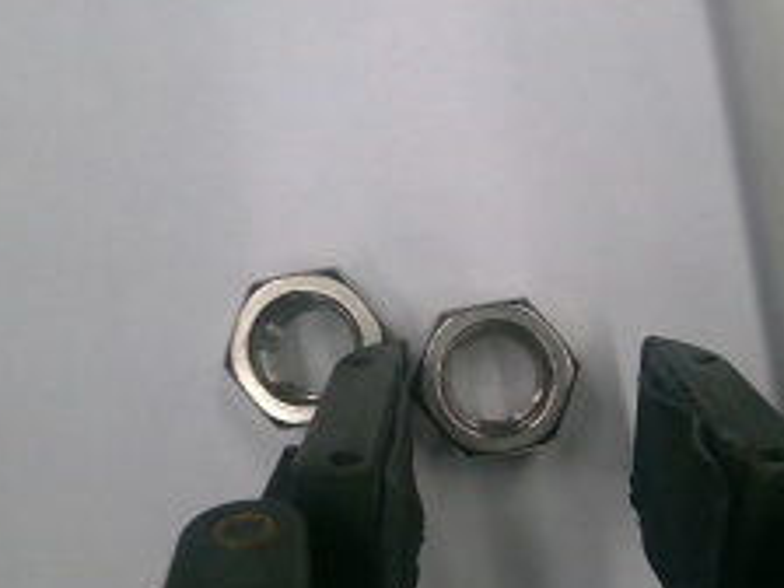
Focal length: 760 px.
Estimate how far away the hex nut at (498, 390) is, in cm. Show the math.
True size ≈ 2.0 cm
Edges: (484, 304), (509, 452)
Apparent size = √((509 - 484)² + (452 - 304)²) = 150 px
Depth = focal length · true size / apparent size = 760 · 2.0 / 150 = 10.1 cm
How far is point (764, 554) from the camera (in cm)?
6.8
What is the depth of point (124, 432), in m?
0.11
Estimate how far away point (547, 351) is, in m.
0.09
